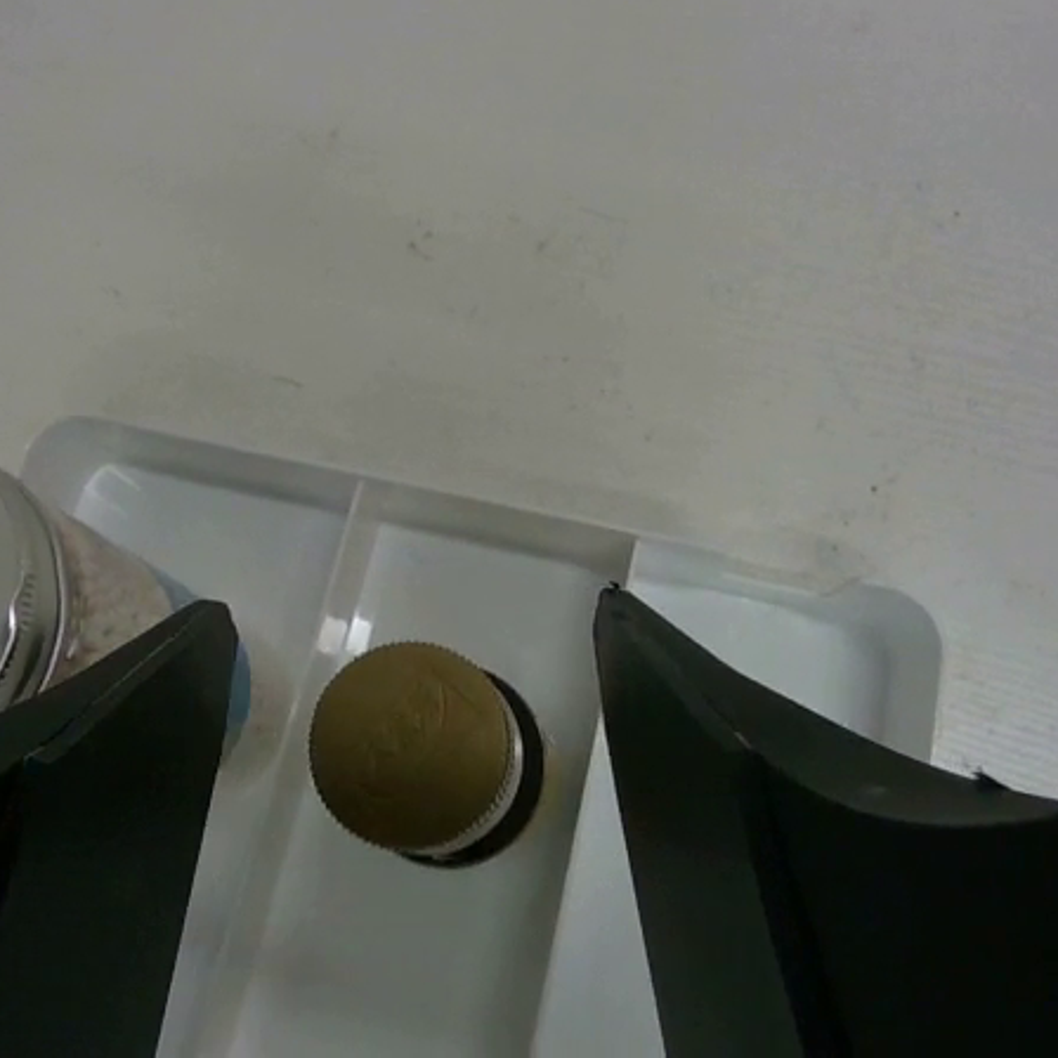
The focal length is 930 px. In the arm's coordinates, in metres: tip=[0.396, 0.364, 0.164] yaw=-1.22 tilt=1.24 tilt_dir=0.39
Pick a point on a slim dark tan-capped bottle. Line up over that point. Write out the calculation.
Slim dark tan-capped bottle: pixel (412, 752)
Spot straight below the gripper: (480, 726)
Gap right in the image: about 0.003 m
Gap up in the image: about -0.022 m
Image right, in the arm's axes = (cos(yaw), sin(yaw)) = (cos(-1.22), sin(-1.22)) = (0.344, -0.939)
Image up, in the arm's axes = (-sin(yaw), cos(yaw)) = (0.939, 0.344)
Move = gap right * image right + gap up * image up = 0.003 * (0.344, -0.939) + (-0.022) * (0.939, 0.344) = (-0.020, -0.010) m
Goal = tip + move = (0.396, 0.364) + (-0.020, -0.010) = (0.376, 0.354) m
Length of the move = sqrt((-0.020)^2 + (-0.010)^2) = 0.022 m
Lined up before moving (within 0.02 m)? 0.022 >= 0.02, so no
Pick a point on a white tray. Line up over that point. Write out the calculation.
White tray: pixel (771, 575)
Spot straight below the gripper: (480, 726)
Gap right in the image: about 0.088 m
Gap up in the image: about 0.041 m
Image right, in the arm's axes = (cos(yaw), sin(yaw)) = (cos(-1.22), sin(-1.22)) = (0.344, -0.939)
Image up, in the arm's axes = (-sin(yaw), cos(yaw)) = (0.939, 0.344)
Move = gap right * image right + gap up * image up = 0.088 * (0.344, -0.939) + 0.041 * (0.939, 0.344) = (0.069, -0.069) m
Goal = tip + move = (0.396, 0.364) + (0.069, -0.069) = (0.465, 0.295) m
Length of the move = sqrt(0.069^2 + (-0.069)^2) = 0.098 m
Lined up before moving (within 0.02 m)? 0.098 >= 0.02, so no
